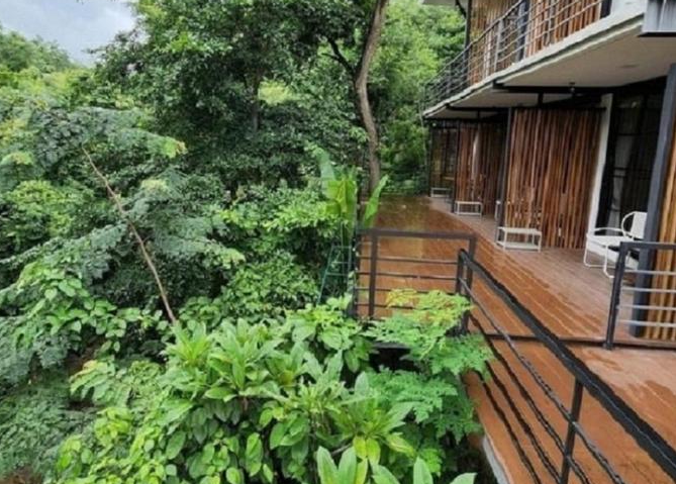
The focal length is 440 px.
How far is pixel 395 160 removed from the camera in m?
18.4

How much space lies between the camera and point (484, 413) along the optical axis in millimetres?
3366

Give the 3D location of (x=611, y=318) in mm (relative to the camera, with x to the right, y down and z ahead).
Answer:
(2304, 620, 4044)

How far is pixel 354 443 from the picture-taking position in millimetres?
2618

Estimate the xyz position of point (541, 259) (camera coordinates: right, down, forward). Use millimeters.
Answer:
(3105, 214, 7161)

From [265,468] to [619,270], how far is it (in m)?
3.19

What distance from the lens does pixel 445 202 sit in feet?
47.3

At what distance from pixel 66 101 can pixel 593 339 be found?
576 centimetres

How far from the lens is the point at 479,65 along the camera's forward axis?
9552 millimetres

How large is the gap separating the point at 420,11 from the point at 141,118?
19.5 metres

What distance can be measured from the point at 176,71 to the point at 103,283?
3545 millimetres

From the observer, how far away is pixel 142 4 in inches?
262

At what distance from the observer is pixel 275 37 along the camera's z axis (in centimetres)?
695

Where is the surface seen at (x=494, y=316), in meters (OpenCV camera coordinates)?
(1.55, 0.72, 4.67)

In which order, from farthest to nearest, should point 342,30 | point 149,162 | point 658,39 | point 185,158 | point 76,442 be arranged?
point 342,30, point 185,158, point 149,162, point 658,39, point 76,442

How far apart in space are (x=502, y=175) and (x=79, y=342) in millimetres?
6990

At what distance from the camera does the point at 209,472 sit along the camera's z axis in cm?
260

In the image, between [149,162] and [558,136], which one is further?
[558,136]

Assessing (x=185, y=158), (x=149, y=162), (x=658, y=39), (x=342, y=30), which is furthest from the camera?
(x=342, y=30)

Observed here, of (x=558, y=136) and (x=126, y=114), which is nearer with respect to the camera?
(x=126, y=114)

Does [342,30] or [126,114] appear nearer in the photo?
[126,114]

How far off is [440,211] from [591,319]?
25.7ft

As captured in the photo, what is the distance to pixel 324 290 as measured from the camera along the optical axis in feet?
20.9
